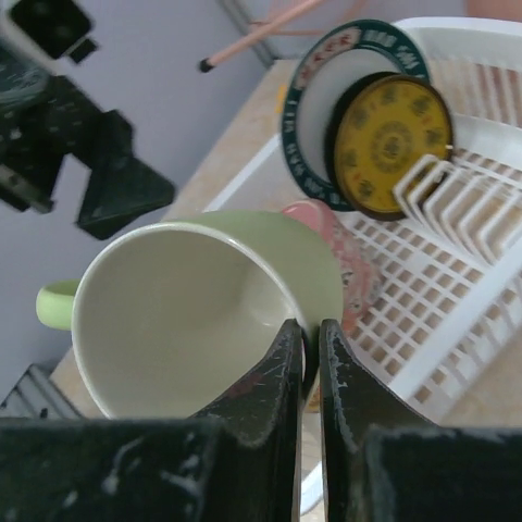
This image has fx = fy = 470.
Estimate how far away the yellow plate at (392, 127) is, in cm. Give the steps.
True size ~ 14.7 cm
Edges: (342, 195), (429, 84)
Size in the image = sqrt((429 - 342)**2 + (195 - 84)**2) = 141 px
Depth = focal length * true size / size in the image = 470 * 14.7 / 141 = 49.0 cm
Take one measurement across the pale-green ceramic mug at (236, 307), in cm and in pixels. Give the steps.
True size ~ 9.0 cm
Edges: (72, 335), (342, 290)
Size in the image = sqrt((342 - 72)**2 + (335 - 290)**2) = 274 px
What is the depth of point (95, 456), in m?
0.032
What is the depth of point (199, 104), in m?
0.894
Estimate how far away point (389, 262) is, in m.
0.519
